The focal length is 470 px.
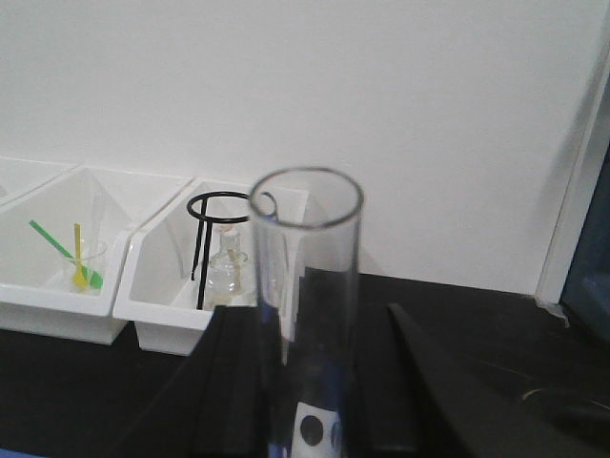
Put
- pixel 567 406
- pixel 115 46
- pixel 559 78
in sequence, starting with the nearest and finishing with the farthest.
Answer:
1. pixel 567 406
2. pixel 559 78
3. pixel 115 46

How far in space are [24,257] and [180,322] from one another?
8.67 inches

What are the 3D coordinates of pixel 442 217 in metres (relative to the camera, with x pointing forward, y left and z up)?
(0.611, -0.180, -0.002)

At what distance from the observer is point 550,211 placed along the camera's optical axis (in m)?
0.589

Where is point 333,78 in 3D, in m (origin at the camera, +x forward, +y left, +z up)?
(0.561, -0.035, 0.163)

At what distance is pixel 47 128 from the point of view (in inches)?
24.91

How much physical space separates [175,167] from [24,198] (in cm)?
17.9

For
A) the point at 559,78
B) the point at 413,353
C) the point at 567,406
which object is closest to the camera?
the point at 413,353

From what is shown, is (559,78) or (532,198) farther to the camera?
(532,198)

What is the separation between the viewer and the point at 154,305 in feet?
1.440

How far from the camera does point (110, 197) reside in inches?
25.44

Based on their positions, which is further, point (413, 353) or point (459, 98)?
point (459, 98)

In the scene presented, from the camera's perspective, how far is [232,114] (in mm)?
594

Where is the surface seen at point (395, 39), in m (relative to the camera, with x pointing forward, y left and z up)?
(0.536, -0.104, 0.200)

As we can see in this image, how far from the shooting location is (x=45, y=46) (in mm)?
589

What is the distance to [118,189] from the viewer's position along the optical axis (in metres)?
0.641

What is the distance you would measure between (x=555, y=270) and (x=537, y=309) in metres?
0.055

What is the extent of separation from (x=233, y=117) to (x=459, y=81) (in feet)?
0.904

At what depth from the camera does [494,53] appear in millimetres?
529

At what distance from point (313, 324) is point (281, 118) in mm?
518

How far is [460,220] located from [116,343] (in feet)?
1.414

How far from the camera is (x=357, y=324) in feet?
0.325

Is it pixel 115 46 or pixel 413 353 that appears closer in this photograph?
pixel 413 353
